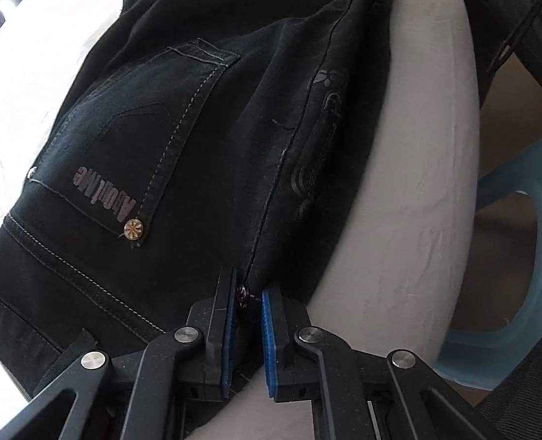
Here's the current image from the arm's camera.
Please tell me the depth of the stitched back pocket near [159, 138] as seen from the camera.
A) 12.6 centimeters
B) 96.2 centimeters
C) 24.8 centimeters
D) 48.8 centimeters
A)
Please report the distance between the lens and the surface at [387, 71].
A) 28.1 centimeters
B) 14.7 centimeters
B)
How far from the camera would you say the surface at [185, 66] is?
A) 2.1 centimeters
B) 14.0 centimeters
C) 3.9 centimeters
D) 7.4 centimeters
B)
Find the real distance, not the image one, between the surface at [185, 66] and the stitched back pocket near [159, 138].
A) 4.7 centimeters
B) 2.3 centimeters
A)
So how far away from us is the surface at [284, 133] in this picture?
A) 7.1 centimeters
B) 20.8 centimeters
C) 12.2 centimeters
C)
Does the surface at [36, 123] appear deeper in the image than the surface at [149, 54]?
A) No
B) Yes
B)
